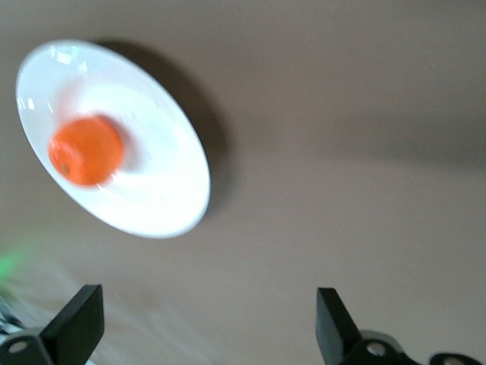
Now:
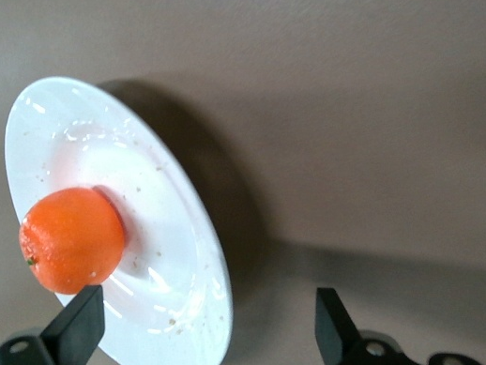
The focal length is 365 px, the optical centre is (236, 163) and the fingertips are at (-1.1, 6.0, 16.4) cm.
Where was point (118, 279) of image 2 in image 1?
[119, 174]
